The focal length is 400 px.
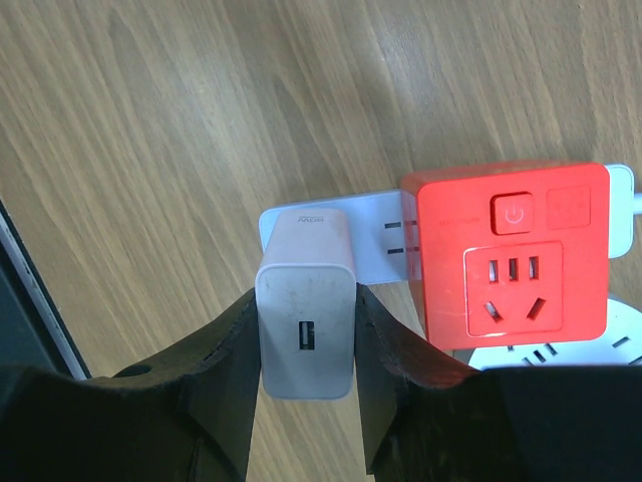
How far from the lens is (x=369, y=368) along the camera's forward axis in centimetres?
9.1

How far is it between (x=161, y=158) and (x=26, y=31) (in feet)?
0.313

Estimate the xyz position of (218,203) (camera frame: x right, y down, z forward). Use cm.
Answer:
(-5.9, -2.3, 22.2)

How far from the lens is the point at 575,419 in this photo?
0.031 metres

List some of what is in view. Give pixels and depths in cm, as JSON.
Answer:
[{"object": "white power strip", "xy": [376, 236], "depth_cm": 19.0}, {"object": "white USB charger plug", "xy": [306, 321], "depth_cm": 12.7}, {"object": "red cube adapter", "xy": [512, 252], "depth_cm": 12.7}]

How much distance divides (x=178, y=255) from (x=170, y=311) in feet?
0.119

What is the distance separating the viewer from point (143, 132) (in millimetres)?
216

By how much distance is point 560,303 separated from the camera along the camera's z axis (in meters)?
0.129

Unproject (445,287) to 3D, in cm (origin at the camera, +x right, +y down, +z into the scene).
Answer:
(4.1, 1.5, 13.2)

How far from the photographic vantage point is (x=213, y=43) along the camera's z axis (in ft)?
0.667

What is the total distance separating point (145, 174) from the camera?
22.2cm

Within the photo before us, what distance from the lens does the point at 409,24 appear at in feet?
0.634

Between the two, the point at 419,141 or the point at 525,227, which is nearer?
the point at 525,227

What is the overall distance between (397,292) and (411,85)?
110mm

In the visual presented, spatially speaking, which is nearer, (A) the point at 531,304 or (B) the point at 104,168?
(A) the point at 531,304

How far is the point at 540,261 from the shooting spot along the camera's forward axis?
126mm

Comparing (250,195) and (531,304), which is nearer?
(531,304)

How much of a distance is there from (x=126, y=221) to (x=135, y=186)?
22mm
